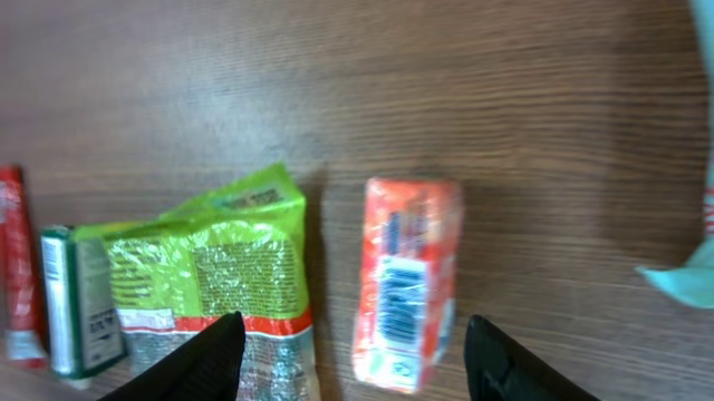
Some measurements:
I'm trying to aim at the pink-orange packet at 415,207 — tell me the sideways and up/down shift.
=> Shift it 2.0 cm to the right and 2.0 cm up.
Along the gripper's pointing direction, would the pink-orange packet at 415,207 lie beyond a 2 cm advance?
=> yes
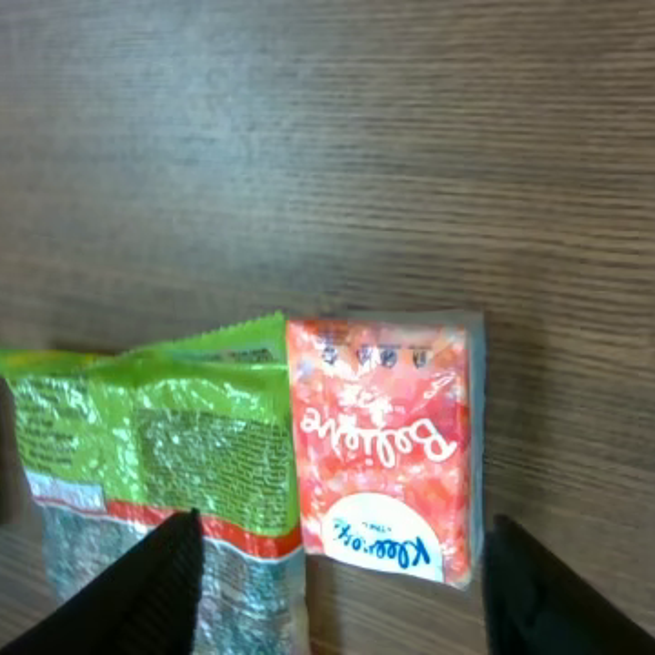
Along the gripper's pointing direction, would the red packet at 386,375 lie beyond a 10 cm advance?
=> no
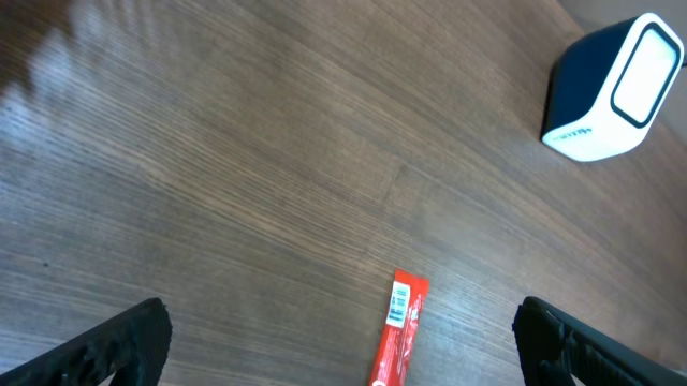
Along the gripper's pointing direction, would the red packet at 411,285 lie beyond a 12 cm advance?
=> yes
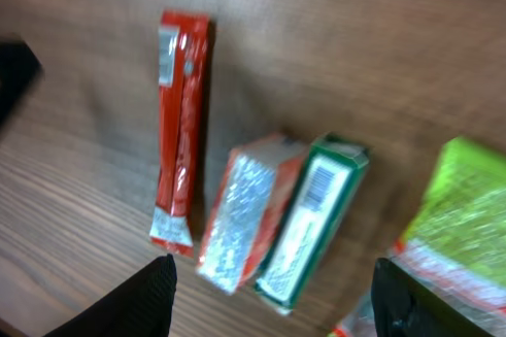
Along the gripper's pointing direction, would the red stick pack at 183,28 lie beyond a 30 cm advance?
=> no
